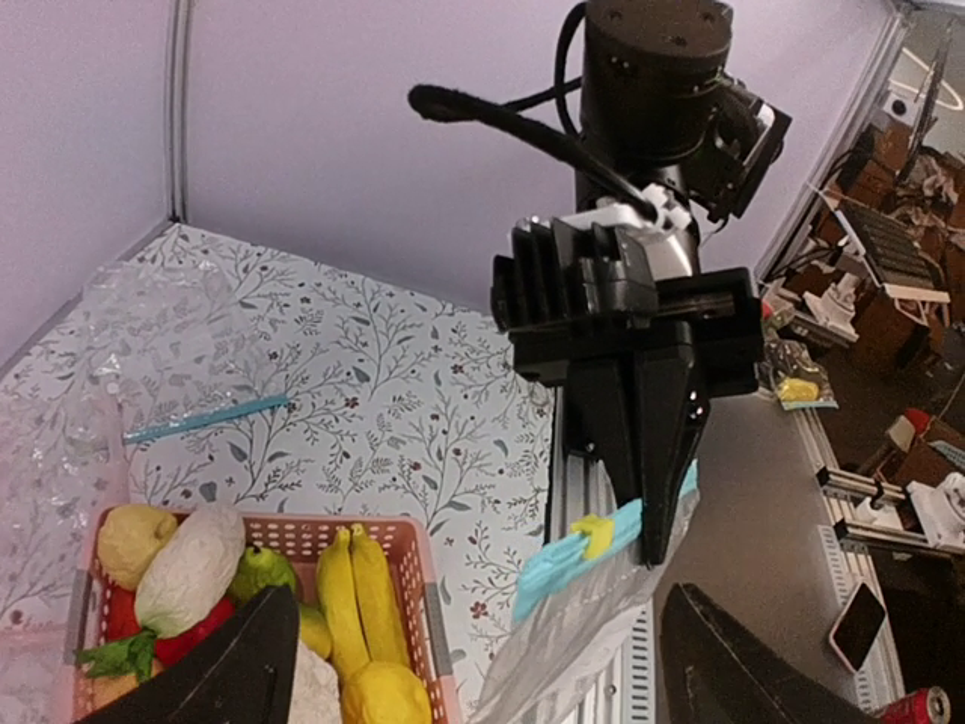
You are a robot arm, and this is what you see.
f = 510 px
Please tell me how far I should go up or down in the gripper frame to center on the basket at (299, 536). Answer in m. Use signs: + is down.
+0.237

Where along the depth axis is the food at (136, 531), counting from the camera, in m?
0.306

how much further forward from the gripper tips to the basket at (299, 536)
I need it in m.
0.245

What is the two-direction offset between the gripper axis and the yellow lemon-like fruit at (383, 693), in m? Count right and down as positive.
[-0.066, +0.254]

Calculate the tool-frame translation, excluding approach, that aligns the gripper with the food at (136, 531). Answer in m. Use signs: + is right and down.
[-0.252, +0.162]

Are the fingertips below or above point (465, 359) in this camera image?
below

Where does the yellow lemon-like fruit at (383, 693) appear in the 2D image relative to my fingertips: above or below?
below

